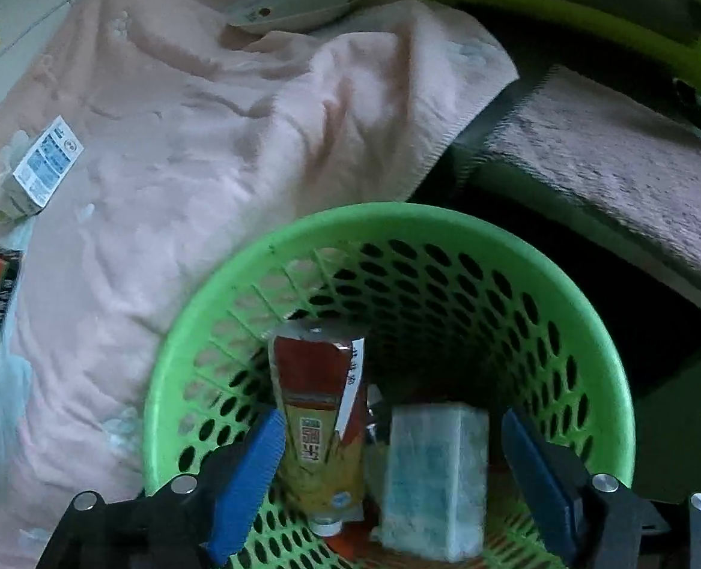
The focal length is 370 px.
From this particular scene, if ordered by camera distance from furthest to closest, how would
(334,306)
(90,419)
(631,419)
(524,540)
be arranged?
(334,306) → (90,419) → (524,540) → (631,419)

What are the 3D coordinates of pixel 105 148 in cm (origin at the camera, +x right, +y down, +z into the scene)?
(-28.4, -16.0, 33.5)

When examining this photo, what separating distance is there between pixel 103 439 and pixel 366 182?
263 mm

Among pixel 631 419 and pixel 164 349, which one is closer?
pixel 631 419

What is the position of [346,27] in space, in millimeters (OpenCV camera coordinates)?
(-13, -294, 348)

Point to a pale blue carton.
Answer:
(434, 484)

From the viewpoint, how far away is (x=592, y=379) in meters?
0.157

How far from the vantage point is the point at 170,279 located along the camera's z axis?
214 millimetres

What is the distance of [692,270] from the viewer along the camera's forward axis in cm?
13.6

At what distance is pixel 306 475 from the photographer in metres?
0.240

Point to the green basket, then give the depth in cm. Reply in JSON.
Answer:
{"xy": [602, 340], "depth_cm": 15.5}

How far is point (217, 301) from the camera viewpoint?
0.760 ft

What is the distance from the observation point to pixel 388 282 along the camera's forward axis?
27.7 centimetres

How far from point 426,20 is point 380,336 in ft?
0.944

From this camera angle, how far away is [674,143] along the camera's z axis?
0.576 feet

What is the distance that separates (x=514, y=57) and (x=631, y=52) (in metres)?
0.127

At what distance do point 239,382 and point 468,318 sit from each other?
181mm

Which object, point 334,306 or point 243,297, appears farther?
point 334,306

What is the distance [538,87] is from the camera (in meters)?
0.226
